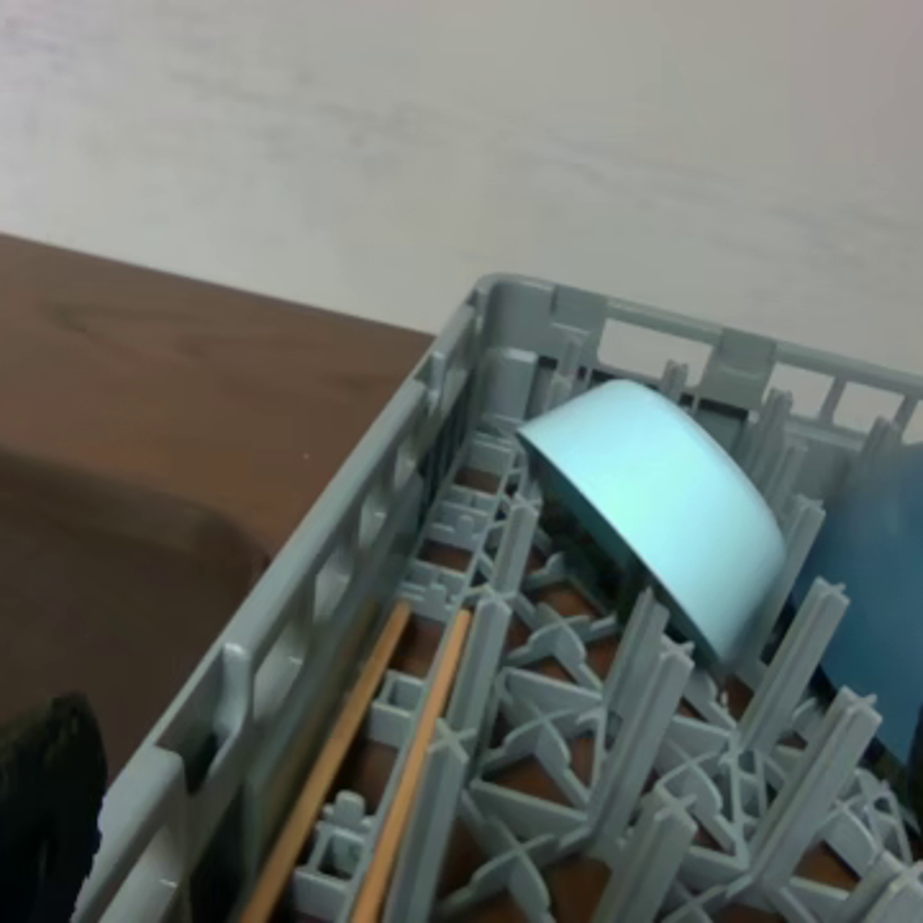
gripper to the chopsticks located at (383,731): go left or go right? Tell me briefly.

Left, as far as I can tell.

Quick check: fingertips to the chopsticks located at (383,731), along the approach axis, how far? Tell me briefly.

15.4cm or so.

